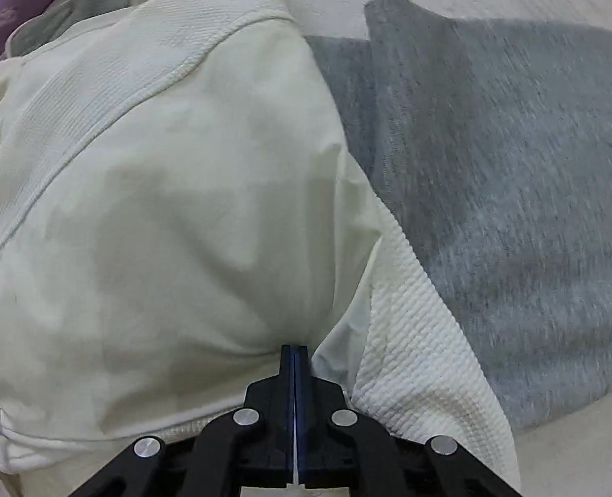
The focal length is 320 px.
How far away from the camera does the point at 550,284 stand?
92mm

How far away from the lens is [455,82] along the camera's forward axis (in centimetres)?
10.4

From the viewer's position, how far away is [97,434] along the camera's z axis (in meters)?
0.099

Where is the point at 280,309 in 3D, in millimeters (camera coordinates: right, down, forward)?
(-8, 20, 101)

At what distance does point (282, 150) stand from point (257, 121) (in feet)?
0.051

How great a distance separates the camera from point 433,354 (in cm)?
8.1

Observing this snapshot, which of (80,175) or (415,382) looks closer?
(415,382)

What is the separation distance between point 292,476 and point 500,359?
0.087 meters

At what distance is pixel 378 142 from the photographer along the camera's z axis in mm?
110

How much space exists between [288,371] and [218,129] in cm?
8.5

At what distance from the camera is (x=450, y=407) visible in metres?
0.075

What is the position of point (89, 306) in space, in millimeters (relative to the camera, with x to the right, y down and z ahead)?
(-83, 21, 100)

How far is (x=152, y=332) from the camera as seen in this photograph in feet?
0.333

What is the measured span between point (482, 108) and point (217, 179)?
0.340ft

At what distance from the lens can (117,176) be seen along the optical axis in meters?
0.100

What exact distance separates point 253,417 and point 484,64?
0.500 ft

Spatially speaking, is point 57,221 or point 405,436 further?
point 57,221

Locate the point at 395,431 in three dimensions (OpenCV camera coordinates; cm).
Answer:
(2.6, 5.0, 7.4)

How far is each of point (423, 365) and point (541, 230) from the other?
0.226ft

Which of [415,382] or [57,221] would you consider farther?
[57,221]

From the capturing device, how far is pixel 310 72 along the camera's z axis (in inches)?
4.03
